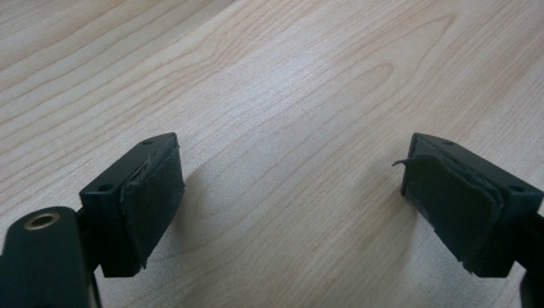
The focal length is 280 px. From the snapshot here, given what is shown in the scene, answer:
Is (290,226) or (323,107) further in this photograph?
(323,107)

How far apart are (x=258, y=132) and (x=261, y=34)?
54 millimetres

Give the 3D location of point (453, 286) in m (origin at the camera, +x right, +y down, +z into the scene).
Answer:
(0.058, 0.042, 0.088)

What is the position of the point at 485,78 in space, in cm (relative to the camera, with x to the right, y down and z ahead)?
(9.5, -3.3, 12.2)

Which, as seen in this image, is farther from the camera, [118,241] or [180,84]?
[180,84]

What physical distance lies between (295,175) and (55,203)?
87mm

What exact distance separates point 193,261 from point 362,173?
2.63 inches

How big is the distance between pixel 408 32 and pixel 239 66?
0.08 metres

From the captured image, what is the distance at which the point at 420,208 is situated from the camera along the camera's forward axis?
8.7cm

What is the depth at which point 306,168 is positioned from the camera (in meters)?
0.10

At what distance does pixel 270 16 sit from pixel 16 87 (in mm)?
118

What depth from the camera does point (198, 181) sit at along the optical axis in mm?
102

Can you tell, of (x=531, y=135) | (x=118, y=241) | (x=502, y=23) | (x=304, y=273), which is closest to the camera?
(x=118, y=241)

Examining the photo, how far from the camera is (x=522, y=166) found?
105mm

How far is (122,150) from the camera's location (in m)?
0.11

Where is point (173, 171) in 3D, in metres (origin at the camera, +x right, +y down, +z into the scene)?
(-0.030, 0.005, 0.085)

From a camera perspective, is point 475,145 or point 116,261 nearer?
point 116,261

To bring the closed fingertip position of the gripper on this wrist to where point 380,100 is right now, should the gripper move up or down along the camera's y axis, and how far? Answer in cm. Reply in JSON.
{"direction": "up", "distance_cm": 2.4}

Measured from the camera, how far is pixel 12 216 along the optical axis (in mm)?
97

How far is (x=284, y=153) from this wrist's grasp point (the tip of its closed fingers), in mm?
7

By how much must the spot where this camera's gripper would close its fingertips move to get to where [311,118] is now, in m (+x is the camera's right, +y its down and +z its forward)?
(0.006, -0.016, 0.002)

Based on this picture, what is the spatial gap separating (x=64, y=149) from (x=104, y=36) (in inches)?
2.35

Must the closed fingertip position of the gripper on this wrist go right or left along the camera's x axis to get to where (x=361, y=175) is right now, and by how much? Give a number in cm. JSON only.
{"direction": "right", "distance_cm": 2.3}

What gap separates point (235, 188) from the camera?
101 millimetres

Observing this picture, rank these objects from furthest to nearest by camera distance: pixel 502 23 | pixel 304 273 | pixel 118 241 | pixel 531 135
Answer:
pixel 502 23, pixel 531 135, pixel 304 273, pixel 118 241

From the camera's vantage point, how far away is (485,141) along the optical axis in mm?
109

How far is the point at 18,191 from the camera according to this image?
10.0 cm
